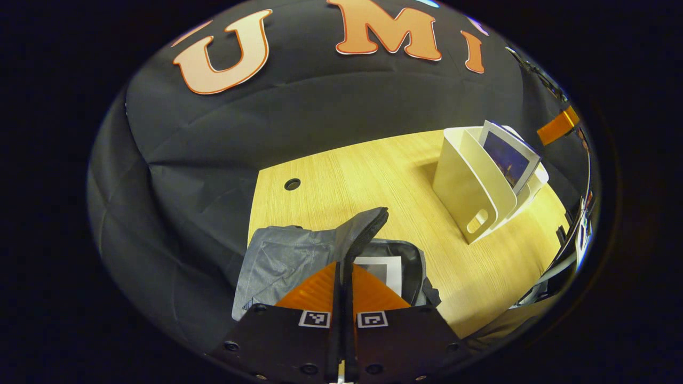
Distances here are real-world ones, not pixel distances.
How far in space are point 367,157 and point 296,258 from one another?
44.3cm

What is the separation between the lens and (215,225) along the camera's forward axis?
0.634m

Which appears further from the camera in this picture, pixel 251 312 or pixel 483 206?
pixel 483 206

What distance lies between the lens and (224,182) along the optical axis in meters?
0.604

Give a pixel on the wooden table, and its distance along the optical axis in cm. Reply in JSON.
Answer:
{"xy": [341, 181], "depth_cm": 53.2}

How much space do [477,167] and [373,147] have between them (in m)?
0.400

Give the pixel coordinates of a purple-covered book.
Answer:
(509,157)

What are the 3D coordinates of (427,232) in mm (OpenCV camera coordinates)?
(213, 101, 368)

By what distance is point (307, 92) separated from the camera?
417mm

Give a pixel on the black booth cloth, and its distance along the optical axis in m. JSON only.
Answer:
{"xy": [213, 160], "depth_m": 0.509}

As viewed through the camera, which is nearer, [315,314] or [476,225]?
[315,314]

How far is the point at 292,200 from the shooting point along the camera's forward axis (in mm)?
516

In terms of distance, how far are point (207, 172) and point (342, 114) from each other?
58.5cm

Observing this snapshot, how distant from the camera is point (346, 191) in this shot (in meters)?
0.502

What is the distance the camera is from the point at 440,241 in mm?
345

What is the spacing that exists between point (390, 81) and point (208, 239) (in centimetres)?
107.2

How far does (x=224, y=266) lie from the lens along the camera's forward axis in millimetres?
739

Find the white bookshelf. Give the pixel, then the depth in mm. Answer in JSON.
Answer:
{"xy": [469, 186], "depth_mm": 276}

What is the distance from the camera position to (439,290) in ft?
0.872

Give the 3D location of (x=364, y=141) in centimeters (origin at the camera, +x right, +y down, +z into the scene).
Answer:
(9.8, -24.9, 64.1)

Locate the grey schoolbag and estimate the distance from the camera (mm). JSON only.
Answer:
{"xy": [283, 261], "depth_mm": 335}
